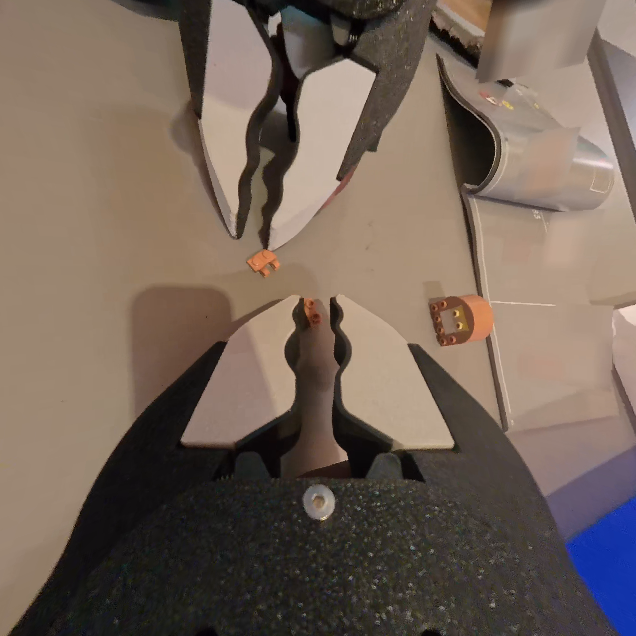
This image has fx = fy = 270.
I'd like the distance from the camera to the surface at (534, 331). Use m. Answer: 0.214 m.
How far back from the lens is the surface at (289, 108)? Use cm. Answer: 15.6 cm.
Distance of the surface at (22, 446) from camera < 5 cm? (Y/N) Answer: N.
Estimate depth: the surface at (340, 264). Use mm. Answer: 177 mm.
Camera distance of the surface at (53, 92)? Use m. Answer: 0.146 m.
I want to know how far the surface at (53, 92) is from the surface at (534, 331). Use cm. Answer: 35.2 cm.
